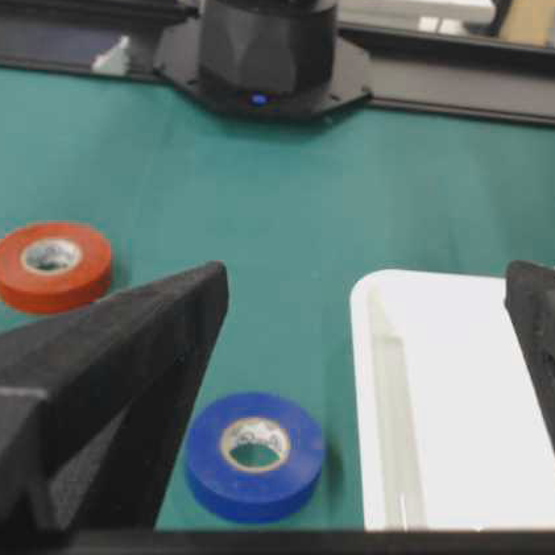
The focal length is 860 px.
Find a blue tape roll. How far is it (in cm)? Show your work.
Position in the image: (240, 492)
Endpoints: (187, 458), (323, 458)
Span in pixels = 323 − 187 = 136 px
Actual span ≈ 7.0 cm
Distance = focal length × actual span / span in pixels = 860 × 7.0 / 136 = 44.3 cm
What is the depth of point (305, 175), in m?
0.697
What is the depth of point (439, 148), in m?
0.774
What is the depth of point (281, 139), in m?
0.737
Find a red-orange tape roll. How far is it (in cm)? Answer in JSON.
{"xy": [52, 268], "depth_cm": 53.9}
